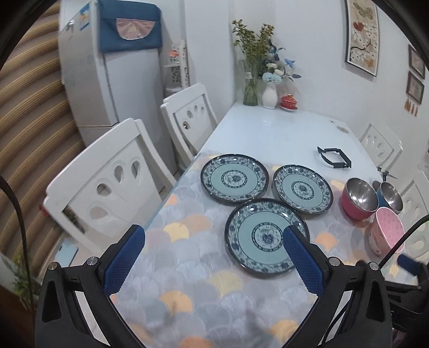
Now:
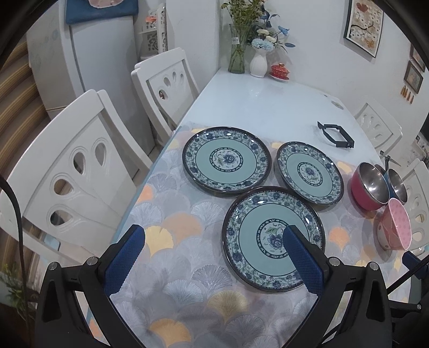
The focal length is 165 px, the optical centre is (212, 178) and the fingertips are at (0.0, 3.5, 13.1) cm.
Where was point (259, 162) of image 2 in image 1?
[260, 181]
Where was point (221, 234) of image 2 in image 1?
[224, 230]
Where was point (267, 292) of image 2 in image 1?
[257, 275]
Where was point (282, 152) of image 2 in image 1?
[279, 173]
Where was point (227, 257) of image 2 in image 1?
[227, 246]
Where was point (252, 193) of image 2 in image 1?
[251, 203]
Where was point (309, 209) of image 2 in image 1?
[297, 216]
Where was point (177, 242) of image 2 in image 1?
[191, 234]
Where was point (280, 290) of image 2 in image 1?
[267, 275]
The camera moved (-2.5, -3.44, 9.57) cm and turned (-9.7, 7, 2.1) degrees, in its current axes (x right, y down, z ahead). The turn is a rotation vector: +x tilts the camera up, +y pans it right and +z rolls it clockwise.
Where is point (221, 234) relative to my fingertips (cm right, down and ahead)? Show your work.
Same point in image 1: (224, 230)
Lens distortion: small
Corrected for the turn = (224, 230) rotated by (9.7, -7, -2.1) degrees = (205, 200)
Shift in y = 200 − 234 = -34 px
Pixels from centre = 200 − 178 = 22 px
Depth = (focal length × move down − pixels from centre × move ahead) / shift = (165 × (-3.44) − 22 × 9.57) / (-34) = (-567.6 − 210.54) / (-34) = -778.14 / (-34) = 22.9 cm
Right of the camera ≈ 1.2 cm
Down from the camera ≈ 8.0 cm
From the fingertips = (right, down, depth) − fingertips = (1.2, 8.0, 22.9) − (0.0, 3.5, 13.1) = (1.2, 4.5, 9.8) cm
Would the fingertips close on that exact spot? no
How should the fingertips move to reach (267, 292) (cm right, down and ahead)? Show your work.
Same point in image 1: (257, 275)
Lens distortion: too large to triangulate
Depth by eye ≈ 18.2 cm
Right of the camera ≈ 7.8 cm
Down from the camera ≈ 16.1 cm
From the fingertips = (right, down, depth) − fingertips = (7.8, 16.1, 18.2) − (0.0, 3.5, 13.1) = (7.8, 12.6, 5.1) cm
Would the fingertips close on that exact spot? no
